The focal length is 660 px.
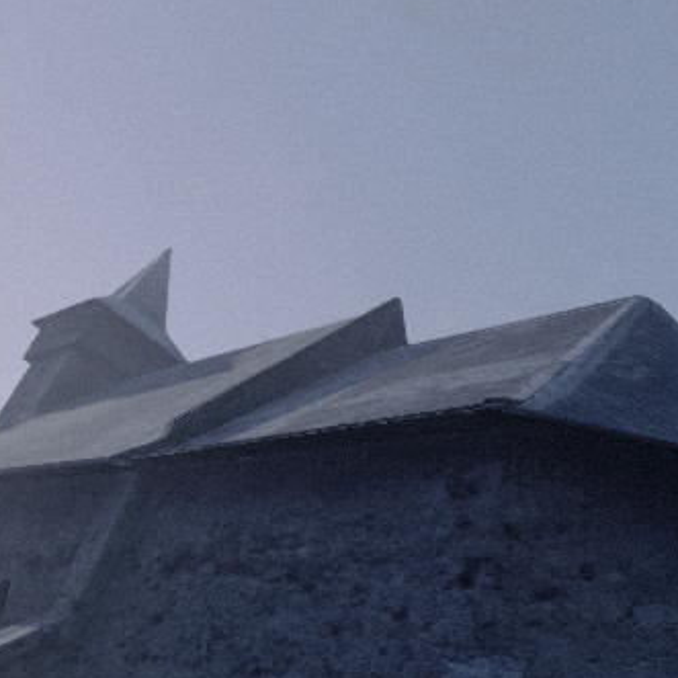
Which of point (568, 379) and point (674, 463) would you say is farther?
point (568, 379)

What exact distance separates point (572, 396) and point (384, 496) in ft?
7.56

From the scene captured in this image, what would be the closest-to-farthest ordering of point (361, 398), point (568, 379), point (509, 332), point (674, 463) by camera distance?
point (674, 463) < point (568, 379) < point (361, 398) < point (509, 332)

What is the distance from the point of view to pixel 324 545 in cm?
705

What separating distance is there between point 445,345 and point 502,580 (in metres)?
7.19

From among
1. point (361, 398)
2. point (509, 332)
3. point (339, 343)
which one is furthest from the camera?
point (339, 343)

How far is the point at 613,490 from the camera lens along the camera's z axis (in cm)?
596

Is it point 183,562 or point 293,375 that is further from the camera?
point 293,375

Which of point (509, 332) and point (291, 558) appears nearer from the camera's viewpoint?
point (291, 558)

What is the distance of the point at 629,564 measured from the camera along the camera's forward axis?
558 centimetres

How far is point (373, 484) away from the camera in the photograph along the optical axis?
7.11 m

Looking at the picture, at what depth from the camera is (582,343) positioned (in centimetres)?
827

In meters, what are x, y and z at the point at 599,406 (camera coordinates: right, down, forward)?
(2.79, 0.75, 6.70)

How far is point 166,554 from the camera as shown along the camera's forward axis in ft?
29.1

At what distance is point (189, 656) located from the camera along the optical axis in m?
7.44

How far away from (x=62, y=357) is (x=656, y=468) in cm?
2132

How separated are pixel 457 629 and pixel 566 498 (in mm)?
1586

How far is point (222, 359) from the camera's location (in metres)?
18.3

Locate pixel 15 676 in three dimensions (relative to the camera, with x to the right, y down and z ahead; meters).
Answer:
(-3.95, 4.22, 8.28)

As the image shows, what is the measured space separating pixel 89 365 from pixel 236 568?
687 inches

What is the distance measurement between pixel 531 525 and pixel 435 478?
1.14 metres

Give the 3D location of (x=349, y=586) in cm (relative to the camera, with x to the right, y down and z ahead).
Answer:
(13, 254, 650)

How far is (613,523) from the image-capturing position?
5.79 metres
